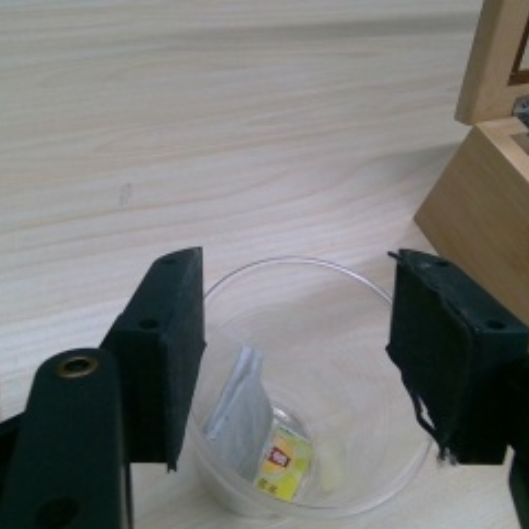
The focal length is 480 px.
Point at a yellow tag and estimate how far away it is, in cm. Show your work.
Location: (287, 457)
Endpoints: (265, 456), (304, 470)
Span in pixels = sqrt((304 - 265)^2 + (470 - 456)^2) = 41 px
Physical span: about 1.7 cm
Distance = focal length * physical span / span in pixels = 480 * 1.7 / 41 = 19.9 cm
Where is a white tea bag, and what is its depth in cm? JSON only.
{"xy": [239, 424], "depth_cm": 17.5}
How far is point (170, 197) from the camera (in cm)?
27.6
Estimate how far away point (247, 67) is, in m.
0.362
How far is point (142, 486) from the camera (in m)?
0.189
